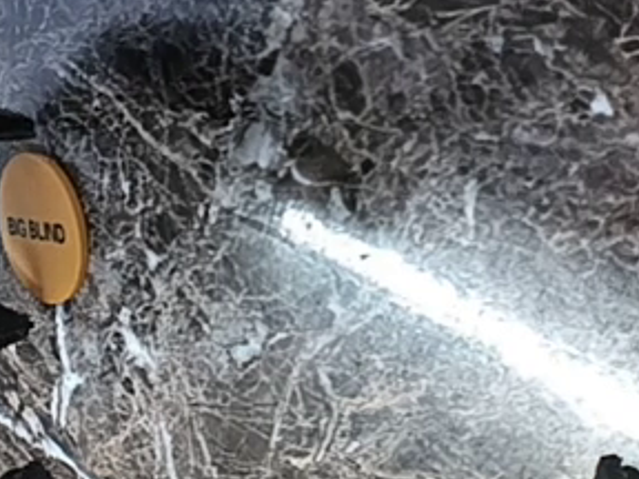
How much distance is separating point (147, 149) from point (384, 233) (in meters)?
0.073

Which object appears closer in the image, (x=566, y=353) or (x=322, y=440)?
(x=566, y=353)

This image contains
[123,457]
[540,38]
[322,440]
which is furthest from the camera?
[123,457]

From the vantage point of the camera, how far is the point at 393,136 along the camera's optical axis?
148 millimetres

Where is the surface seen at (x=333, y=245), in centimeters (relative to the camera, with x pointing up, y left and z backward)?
(-0.1, -0.3, -16.3)

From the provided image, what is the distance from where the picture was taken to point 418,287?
0.152m

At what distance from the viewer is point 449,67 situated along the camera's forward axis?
5.39 inches

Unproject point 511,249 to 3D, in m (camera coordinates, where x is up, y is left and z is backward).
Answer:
(-0.002, -0.035, -0.138)

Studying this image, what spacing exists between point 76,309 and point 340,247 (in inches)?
4.26

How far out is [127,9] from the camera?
0.613 ft

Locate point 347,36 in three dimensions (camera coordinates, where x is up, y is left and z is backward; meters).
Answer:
(0.041, -0.006, -0.149)

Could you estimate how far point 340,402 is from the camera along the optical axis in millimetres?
172

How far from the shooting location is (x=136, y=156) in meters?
0.197

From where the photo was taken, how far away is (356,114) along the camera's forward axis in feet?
0.498

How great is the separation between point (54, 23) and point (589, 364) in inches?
6.75

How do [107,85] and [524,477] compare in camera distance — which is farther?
[107,85]

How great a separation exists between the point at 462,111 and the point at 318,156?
0.117 feet

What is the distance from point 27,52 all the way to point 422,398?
0.516 ft

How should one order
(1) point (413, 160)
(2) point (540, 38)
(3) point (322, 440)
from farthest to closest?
(3) point (322, 440) → (1) point (413, 160) → (2) point (540, 38)

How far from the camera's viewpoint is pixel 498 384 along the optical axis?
5.76 inches

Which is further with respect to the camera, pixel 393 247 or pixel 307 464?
pixel 307 464

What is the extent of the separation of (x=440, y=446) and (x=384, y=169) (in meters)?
0.060

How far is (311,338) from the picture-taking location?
0.173m
